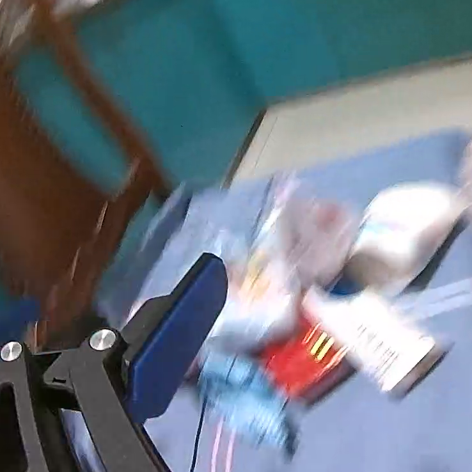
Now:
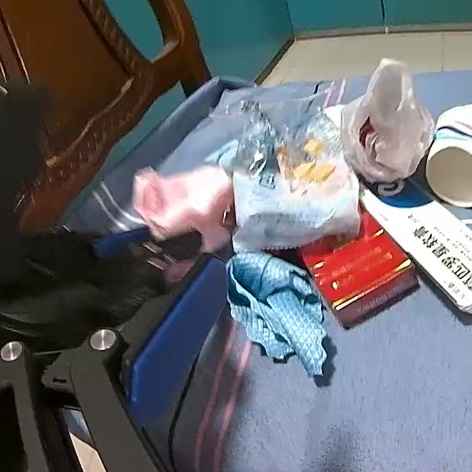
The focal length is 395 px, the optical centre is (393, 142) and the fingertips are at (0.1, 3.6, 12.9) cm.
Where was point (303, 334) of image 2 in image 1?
[267, 420]
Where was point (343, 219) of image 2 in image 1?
[280, 326]
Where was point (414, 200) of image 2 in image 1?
[349, 290]
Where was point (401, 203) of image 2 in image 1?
[338, 295]
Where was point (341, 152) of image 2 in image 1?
[279, 261]
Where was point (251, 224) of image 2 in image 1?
[214, 335]
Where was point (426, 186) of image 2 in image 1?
[358, 277]
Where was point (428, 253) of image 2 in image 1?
[359, 341]
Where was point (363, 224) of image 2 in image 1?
[305, 322]
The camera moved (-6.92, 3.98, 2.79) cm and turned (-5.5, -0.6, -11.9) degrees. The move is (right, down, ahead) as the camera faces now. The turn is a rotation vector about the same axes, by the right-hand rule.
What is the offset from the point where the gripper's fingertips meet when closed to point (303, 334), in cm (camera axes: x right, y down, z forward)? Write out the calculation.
Match in image 1: (267, 420)
Lens distortion: too large to triangulate
Estimated depth: about 19.7 cm
Right of the camera: about -5.0 cm
Down from the camera: about 10.7 cm
Offset = (right, down, depth) - fingertips = (-5.0, 10.7, 19.7) - (0.1, 3.6, 12.9) = (-5.1, 7.1, 6.8) cm
Between the fingers? no
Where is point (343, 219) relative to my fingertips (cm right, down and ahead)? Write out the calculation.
Match in image 1: (280, 326)
Lens distortion: too large to triangulate
Estimated depth: about 24.2 cm
Right of the camera = (x - centre x) * depth / focal length = (343 - 393) * 24.2 / 395 = -3.1 cm
Down from the camera = (y - centre y) * depth / focal length = (219 - 142) * 24.2 / 395 = 4.7 cm
Offset = (right, down, depth) - fingertips = (-3.1, 4.7, 24.2) - (0.1, 3.6, 12.9) = (-3.2, 1.1, 11.3) cm
Between the fingers? no
